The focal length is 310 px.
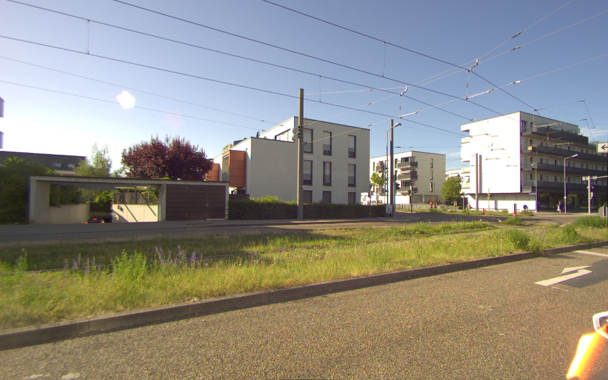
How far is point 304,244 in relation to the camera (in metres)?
10.1

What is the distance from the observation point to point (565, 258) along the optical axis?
754 cm

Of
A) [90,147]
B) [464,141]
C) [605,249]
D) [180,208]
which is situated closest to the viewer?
[605,249]

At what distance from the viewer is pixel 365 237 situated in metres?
11.6

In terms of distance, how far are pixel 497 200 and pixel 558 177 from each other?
1380 cm

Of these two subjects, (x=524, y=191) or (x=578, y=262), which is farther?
(x=524, y=191)

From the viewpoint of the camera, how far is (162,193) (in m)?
20.1

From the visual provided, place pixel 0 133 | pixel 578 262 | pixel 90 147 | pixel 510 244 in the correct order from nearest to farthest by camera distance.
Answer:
pixel 578 262
pixel 510 244
pixel 0 133
pixel 90 147

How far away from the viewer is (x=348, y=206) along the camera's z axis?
2742cm

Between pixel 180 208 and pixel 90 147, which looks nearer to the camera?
pixel 180 208

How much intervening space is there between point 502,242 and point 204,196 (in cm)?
1778

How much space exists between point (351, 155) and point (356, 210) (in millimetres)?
7132

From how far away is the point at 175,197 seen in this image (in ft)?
67.1

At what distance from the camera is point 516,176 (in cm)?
5288

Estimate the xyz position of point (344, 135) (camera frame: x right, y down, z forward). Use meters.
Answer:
(3.90, -5.64, 32.33)

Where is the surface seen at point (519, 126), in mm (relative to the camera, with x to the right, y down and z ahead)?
(36727, -10965, 53743)

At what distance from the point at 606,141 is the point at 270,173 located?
21929 millimetres

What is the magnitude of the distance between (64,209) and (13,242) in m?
17.7

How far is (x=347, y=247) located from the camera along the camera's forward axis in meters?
9.50

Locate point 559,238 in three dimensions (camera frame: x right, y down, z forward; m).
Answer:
(8.23, 1.45, 10.16)

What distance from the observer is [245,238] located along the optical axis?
37.4ft

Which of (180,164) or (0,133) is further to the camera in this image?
(0,133)

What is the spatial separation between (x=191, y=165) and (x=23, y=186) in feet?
37.1
